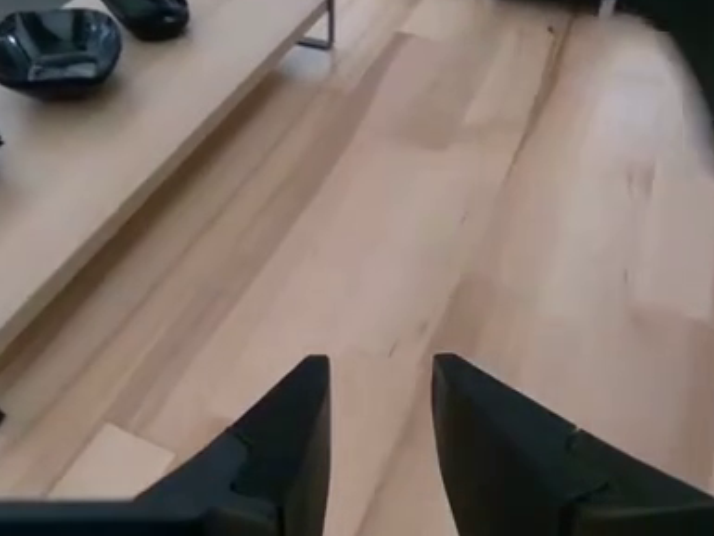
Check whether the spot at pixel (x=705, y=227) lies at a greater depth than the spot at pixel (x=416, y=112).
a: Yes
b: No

b

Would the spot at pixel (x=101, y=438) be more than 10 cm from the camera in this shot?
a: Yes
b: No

a

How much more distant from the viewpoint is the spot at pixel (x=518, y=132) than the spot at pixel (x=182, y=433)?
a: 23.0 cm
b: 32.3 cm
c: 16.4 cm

c

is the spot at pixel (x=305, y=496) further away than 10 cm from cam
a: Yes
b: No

b

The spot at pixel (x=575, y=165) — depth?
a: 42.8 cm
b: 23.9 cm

a

